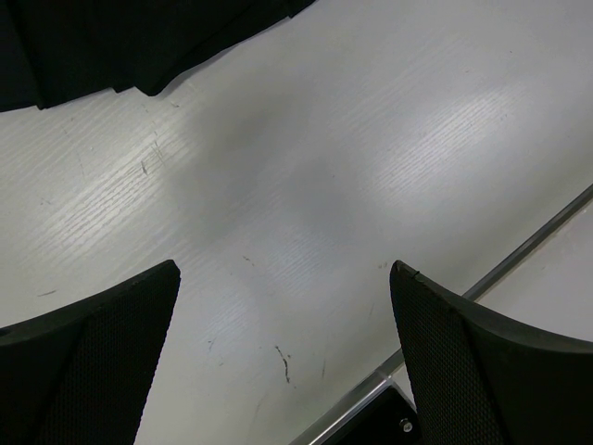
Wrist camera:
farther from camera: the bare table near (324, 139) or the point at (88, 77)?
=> The bare table near (324, 139)
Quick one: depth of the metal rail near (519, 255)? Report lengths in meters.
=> 0.357 meters
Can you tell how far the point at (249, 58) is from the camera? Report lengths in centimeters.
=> 26.1 centimeters
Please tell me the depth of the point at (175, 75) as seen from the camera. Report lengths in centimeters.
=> 24.7 centimeters
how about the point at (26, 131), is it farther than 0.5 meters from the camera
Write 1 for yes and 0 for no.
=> 0
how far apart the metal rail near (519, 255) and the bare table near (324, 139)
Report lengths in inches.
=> 9.1 inches
